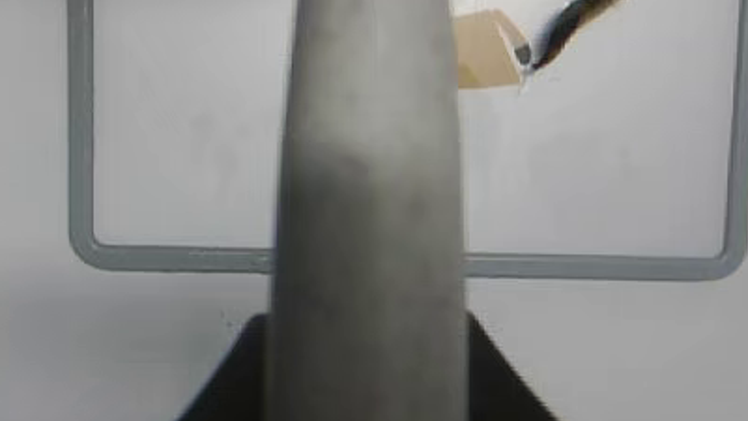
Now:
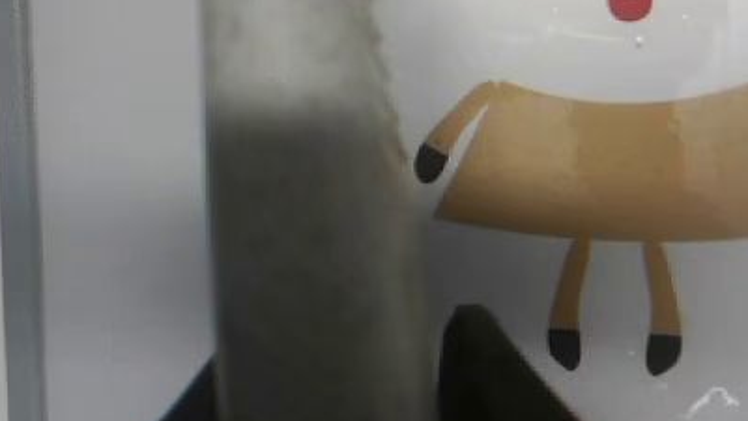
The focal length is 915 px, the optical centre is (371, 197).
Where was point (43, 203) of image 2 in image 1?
[90, 64]
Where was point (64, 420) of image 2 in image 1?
[97, 199]
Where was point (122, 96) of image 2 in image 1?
[146, 1]
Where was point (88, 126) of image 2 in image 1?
[123, 18]
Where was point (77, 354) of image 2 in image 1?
[108, 157]
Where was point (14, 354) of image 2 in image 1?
[62, 160]
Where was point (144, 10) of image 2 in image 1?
out of view
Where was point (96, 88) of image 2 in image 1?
out of view
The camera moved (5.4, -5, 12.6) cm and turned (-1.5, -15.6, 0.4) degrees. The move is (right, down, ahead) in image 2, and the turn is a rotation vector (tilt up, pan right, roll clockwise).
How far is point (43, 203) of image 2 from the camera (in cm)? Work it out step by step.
Match in image 1: (90, 64)
Lens distortion: small
With the camera's turn undone = (90, 64) rotated by (1.5, 15.6, -0.4) degrees = (346, 47)
Disparity in x = 346 - 43 = 303 px
Pixels from centre = 346 - 371 = -25 px
Depth = (focal length * move right - pixels from centre * move ahead) / disparity = (915 * 5.4 - (-25) * 12.6) / 303 = (4941 - (-315)) / 303 = 5256 / 303 = 17.3 cm
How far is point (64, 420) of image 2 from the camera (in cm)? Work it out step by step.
Match in image 1: (97, 199)
Lens distortion: small
With the camera's turn undone = (97, 199) rotated by (1.5, 15.6, -0.4) degrees = (354, 176)
Disparity in x = 354 - 64 = 290 px
Pixels from centre = 354 - 371 = -17 px
Depth = (focal length * move right - pixels from centre * move ahead) / disparity = (915 * 5.4 - (-17) * 12.6) / 290 = (4941 - (-214.2)) / 290 = 5155.2 / 290 = 17.8 cm
